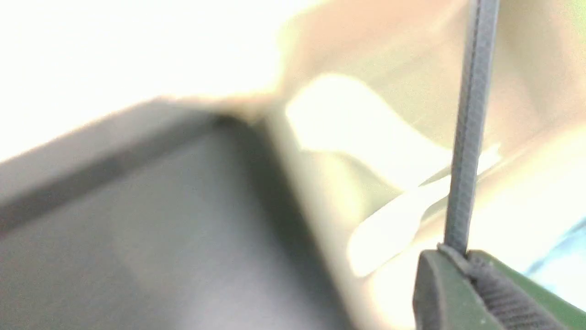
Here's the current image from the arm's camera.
the surface at (62, 272) observed depth = 28.9 centimetres
the surface at (279, 278) observed depth = 33.6 centimetres
the surface at (263, 228) observed depth = 34.3 centimetres
